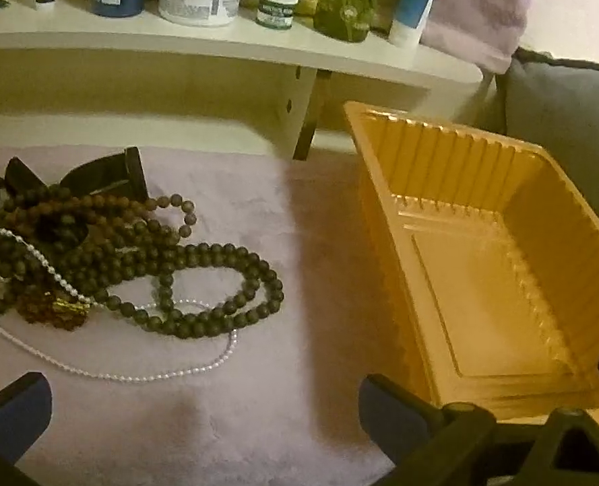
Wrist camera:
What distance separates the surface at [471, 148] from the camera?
39.6 centimeters

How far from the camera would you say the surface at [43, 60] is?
38.9 centimeters

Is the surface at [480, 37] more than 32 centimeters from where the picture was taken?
Yep

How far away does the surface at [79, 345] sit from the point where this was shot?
23.4 centimeters

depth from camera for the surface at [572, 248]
35.8 centimeters

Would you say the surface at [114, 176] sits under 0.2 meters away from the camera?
Nope

